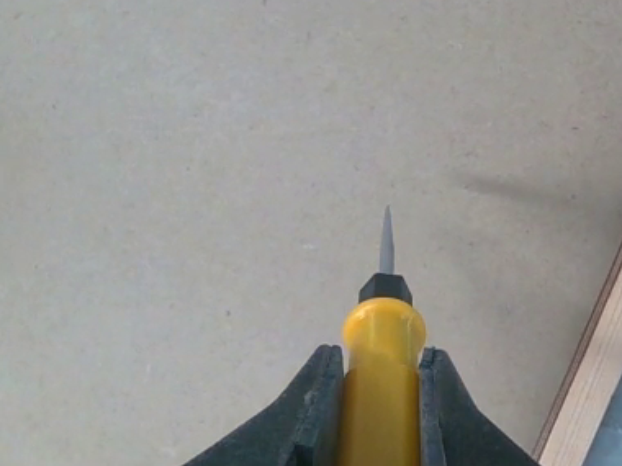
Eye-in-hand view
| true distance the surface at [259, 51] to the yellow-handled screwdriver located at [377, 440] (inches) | 8 |
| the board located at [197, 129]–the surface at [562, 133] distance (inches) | 5 |
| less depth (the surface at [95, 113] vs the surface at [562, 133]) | surface at [562, 133] |
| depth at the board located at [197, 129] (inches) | 11 |
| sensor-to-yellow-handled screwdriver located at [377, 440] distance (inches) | 4 |
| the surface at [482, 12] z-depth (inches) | 10 |
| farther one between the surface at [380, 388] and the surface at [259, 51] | surface at [259, 51] |
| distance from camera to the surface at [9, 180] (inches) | 12 |
